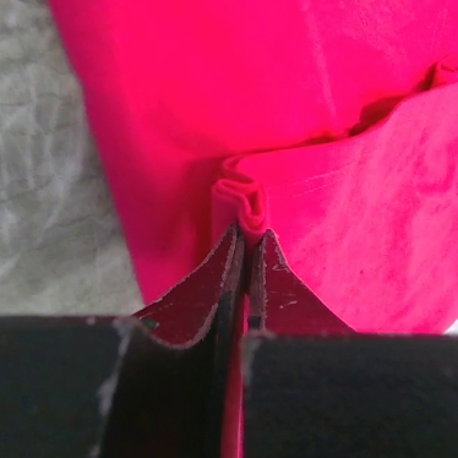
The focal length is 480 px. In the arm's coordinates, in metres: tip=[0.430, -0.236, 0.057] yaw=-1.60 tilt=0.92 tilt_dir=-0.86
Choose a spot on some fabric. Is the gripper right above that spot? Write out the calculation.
Fabric: pixel (256, 31)
Going straight down, the gripper lands at: (193, 209)
Gap right in the picture ~ 0.025 m
Gap up in the picture ~ 0.061 m
Picture right, in the arm's axes = (cos(yaw), sin(yaw)) = (cos(-1.60), sin(-1.60)) = (-0.029, -1.000)
Picture up, in the arm's axes = (-sin(yaw), cos(yaw)) = (1.000, -0.029)
Move = gap right * picture right + gap up * picture up = 0.025 * (-0.029, -1.000) + 0.061 * (1.000, -0.029) = (0.060, -0.027) m
Goal = tip + move = (0.430, -0.236) + (0.060, -0.027) = (0.490, -0.263) m
Length of the move = sqrt(0.060**2 + (-0.027)**2) = 0.066 m
Lined up (within 0.02 m)? 0.066 >= 0.02, so no
